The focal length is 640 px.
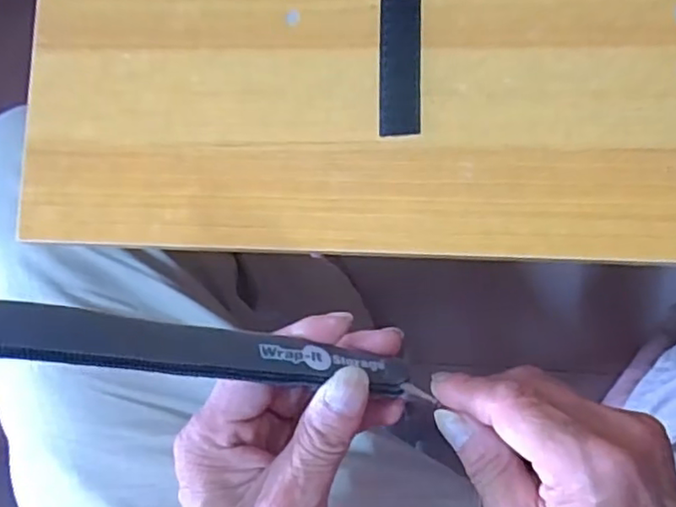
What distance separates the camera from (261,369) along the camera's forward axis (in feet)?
0.820

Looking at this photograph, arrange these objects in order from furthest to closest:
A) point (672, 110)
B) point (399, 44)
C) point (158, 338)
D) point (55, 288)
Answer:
point (55, 288), point (399, 44), point (672, 110), point (158, 338)

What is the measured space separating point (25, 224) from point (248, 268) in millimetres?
200

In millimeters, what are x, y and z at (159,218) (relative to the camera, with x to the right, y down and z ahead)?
(-85, -16, 317)

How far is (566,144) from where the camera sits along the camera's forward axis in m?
0.283

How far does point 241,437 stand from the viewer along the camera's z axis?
262mm

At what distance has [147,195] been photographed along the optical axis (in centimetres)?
32.3

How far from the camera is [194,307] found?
1.264 feet

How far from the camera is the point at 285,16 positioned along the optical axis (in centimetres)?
31.9

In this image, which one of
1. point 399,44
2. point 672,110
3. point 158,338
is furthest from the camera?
point 399,44

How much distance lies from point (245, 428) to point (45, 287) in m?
0.172

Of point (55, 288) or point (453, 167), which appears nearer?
point (453, 167)

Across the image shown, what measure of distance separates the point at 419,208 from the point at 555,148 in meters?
0.067

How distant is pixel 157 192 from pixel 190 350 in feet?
0.360

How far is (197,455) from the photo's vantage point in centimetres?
25.7

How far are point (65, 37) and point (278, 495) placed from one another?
0.252 meters

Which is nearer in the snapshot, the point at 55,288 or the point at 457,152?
the point at 457,152

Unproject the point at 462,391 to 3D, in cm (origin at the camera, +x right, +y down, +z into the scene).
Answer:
(5.2, 5.7, 25.8)

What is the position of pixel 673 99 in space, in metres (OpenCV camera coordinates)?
(0.150, -0.069, 0.276)

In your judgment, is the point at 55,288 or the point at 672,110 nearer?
the point at 672,110

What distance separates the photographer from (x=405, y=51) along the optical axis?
0.304 metres

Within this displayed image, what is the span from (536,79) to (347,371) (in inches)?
6.22

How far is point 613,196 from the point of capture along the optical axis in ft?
0.899
